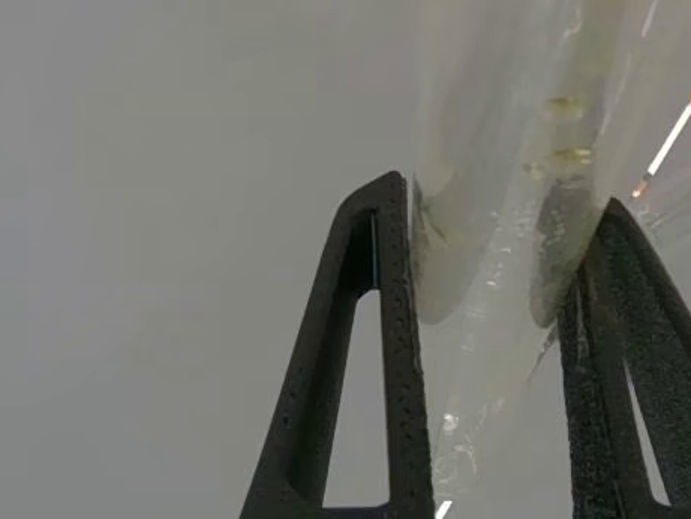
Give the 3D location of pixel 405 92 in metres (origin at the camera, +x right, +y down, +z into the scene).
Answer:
(0.026, -0.071, 0.411)

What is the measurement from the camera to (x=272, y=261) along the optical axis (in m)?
0.422

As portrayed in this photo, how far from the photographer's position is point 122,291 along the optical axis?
0.435 m

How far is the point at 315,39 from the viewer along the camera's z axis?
0.417 meters

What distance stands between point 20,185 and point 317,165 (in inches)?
5.37

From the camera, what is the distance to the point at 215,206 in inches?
16.77

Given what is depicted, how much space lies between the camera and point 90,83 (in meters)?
0.436

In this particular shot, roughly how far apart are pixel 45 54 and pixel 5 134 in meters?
0.040

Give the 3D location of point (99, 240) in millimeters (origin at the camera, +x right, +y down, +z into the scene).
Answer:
(-108, -9, 436)

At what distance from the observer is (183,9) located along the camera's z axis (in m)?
0.428

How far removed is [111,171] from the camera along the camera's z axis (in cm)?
43.5

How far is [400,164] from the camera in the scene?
0.411 m

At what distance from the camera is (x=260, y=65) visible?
42.2 centimetres

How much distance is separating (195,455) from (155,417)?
24 mm

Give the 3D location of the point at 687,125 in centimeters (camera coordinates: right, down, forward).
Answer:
(14.2, -5.6, 39.2)
